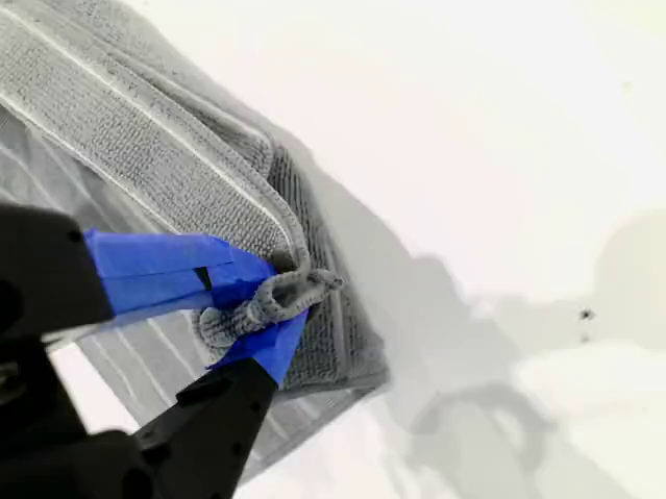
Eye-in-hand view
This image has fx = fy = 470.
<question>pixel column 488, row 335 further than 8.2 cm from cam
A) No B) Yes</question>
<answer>B</answer>
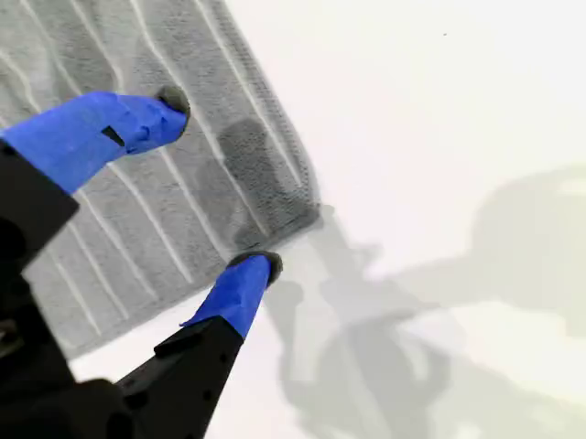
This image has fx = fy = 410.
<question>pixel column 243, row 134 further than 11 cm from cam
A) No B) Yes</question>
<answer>B</answer>
